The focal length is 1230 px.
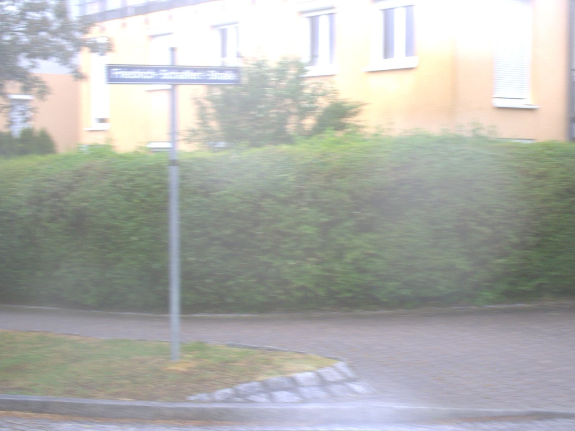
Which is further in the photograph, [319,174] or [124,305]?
[124,305]

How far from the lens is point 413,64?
22.4 meters

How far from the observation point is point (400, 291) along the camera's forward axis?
1521 cm

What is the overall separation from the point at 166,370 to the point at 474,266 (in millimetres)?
6293

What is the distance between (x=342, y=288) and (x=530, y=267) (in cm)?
233

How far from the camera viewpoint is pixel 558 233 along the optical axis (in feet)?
48.2

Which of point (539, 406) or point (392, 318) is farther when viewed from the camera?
point (392, 318)

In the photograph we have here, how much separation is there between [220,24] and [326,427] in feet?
67.1

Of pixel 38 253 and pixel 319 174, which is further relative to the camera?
pixel 38 253

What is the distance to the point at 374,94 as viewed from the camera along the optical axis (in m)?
23.1

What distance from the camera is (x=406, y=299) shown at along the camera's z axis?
15531mm

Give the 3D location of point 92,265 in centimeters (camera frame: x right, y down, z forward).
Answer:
(-290, 73, 1832)

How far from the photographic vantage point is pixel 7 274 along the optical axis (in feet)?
67.7

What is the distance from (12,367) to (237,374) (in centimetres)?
240

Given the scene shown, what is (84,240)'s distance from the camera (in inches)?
732

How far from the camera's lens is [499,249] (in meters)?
15.0

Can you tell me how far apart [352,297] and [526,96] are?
816 cm

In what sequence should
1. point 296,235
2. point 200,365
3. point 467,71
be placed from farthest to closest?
1. point 467,71
2. point 296,235
3. point 200,365

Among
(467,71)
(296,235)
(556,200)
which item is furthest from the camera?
(467,71)

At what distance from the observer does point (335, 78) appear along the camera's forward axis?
2412 centimetres

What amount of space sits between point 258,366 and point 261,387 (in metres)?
0.84

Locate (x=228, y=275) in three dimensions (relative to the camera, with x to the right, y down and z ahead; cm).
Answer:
(-78, 79, 1630)

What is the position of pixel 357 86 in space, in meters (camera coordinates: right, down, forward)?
(1.32, -2.45, 23.48)
